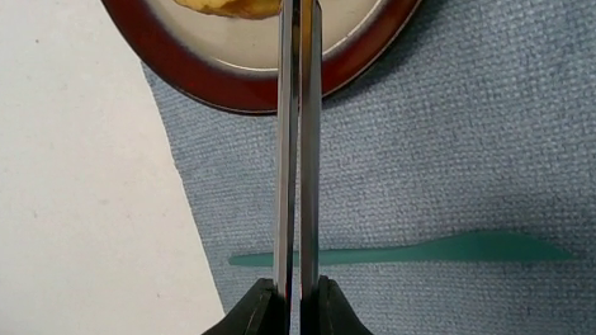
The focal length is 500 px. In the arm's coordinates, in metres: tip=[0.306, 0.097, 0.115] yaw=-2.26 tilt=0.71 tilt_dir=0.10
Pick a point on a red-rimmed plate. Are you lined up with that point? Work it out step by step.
Red-rimmed plate: pixel (214, 57)
Spot straight below the gripper: (419, 198)
Gap right in the image ~ -0.109 m
Gap up in the image ~ 0.057 m
Image right, in the arm's axes = (cos(yaw), sin(yaw)) = (cos(-2.26), sin(-2.26)) = (-0.636, -0.772)
Image up, in the arm's axes = (-sin(yaw), cos(yaw)) = (0.772, -0.636)
Move = gap right * image right + gap up * image up = -0.109 * (-0.636, -0.772) + 0.057 * (0.772, -0.636) = (0.113, 0.048) m
New position = tip + move = (0.306, 0.097) + (0.113, 0.048) = (0.419, 0.145) m
Distance to move = sqrt(0.113**2 + 0.048**2) = 0.123 m
Lined up (within 0.02 m)? 0.123 >= 0.02, so no
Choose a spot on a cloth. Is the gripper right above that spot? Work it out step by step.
Cloth: pixel (544, 102)
Spot straight below the gripper: (419, 198)
Gap right in the image ~ 0.046 m
Gap up in the image ~ 0.047 m
Image right, in the arm's axes = (cos(yaw), sin(yaw)) = (cos(-2.26), sin(-2.26)) = (-0.636, -0.772)
Image up, in the arm's axes = (-sin(yaw), cos(yaw)) = (0.772, -0.636)
Move = gap right * image right + gap up * image up = 0.046 * (-0.636, -0.772) + 0.047 * (0.772, -0.636) = (0.007, -0.065) m
New position = tip + move = (0.306, 0.097) + (0.007, -0.065) = (0.313, 0.032) m
Distance to move = sqrt(0.007**2 + (-0.065)**2) = 0.065 m
Lined up (within 0.02 m)? 0.065 >= 0.02, so no
